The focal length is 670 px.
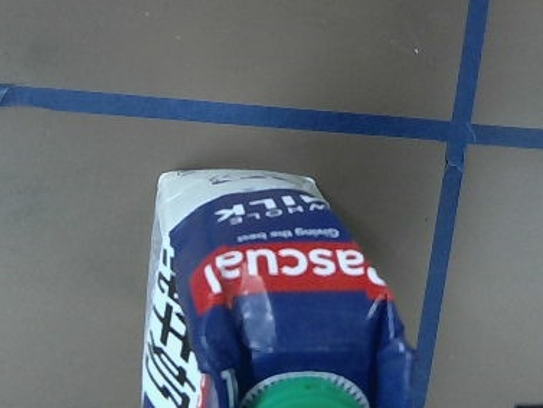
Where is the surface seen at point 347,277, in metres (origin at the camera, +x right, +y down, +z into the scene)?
(0.018, 0.018, 0.164)

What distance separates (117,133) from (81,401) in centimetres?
13.9

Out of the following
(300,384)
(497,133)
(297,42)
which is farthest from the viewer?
(497,133)

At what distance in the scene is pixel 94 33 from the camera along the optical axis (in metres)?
0.30

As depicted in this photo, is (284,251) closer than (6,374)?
Yes

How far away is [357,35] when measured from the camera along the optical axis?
313 millimetres

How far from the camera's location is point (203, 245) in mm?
178

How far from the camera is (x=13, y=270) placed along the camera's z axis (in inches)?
12.64

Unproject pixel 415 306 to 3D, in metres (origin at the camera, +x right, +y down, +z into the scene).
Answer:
(0.075, 0.053, 0.352)

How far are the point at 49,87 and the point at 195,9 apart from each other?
2.96 inches

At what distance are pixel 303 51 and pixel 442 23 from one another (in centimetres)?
6.8

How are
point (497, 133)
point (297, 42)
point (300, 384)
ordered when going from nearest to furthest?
1. point (300, 384)
2. point (297, 42)
3. point (497, 133)

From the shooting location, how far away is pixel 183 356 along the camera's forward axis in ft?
0.67

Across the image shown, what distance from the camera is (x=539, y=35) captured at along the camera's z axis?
32.4cm

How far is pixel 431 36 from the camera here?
0.32 m

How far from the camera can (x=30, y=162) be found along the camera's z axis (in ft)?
1.01

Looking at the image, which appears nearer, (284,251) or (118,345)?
(284,251)

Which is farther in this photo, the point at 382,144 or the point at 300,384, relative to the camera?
the point at 382,144

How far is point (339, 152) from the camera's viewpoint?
1.070ft

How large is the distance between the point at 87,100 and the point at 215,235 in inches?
6.04

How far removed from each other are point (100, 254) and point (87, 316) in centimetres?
3.3

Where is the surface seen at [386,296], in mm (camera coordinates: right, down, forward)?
(28, 22, 162)
